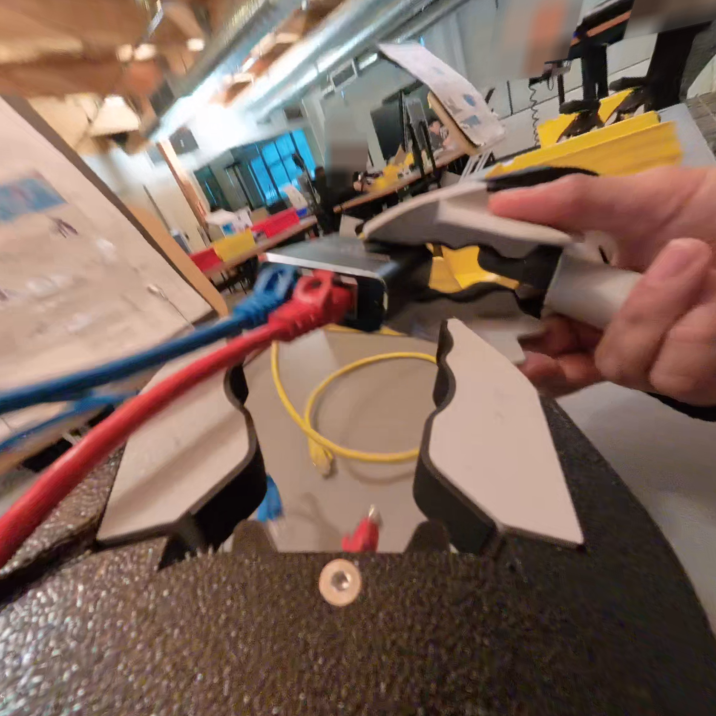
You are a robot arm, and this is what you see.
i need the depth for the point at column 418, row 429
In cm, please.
29.6 centimeters

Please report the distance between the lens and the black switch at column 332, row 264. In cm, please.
12.6 centimeters

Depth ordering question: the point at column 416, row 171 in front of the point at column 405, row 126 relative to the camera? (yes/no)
No

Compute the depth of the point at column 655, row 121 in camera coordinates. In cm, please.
66.1 centimeters

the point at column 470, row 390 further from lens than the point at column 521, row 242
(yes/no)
No

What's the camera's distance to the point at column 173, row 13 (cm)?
395.5 centimeters

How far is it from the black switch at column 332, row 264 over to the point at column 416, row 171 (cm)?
380.8 centimeters

